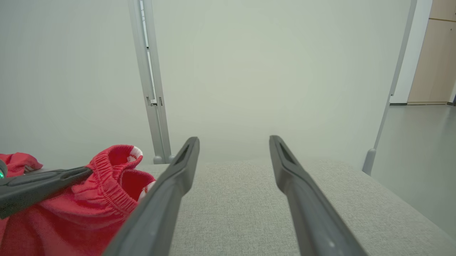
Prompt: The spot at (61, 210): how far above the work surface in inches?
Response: Around 4.1 inches.

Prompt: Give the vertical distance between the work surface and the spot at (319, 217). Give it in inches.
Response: Around 7.5 inches.

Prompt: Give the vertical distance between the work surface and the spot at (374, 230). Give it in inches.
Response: Around 0.0 inches.

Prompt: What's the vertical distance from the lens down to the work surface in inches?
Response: Around 9.3 inches.

